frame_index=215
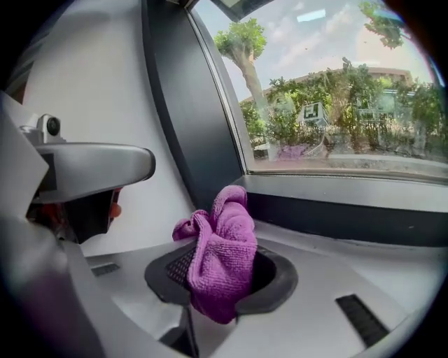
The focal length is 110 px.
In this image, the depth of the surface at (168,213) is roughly 16.6 cm.
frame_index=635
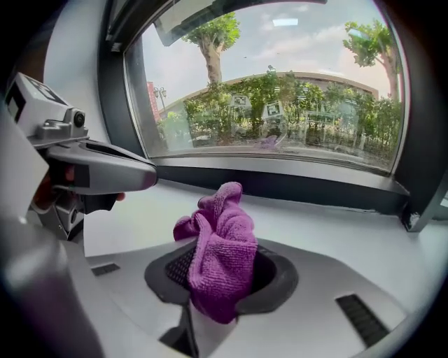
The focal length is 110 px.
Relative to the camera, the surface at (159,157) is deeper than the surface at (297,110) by 24.4 cm.
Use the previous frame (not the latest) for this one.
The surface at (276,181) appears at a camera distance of 16.6 cm.
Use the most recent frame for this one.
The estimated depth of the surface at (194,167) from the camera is 23.3 cm.
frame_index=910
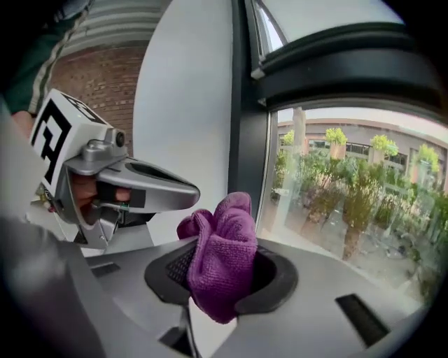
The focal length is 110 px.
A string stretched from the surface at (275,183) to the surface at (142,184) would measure 34.5 cm.
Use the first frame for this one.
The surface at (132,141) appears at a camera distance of 12.4 cm.
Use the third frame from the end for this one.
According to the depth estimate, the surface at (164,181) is 16.1 cm from the camera.
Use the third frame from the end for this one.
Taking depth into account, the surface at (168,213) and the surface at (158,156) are 9.7 cm apart.
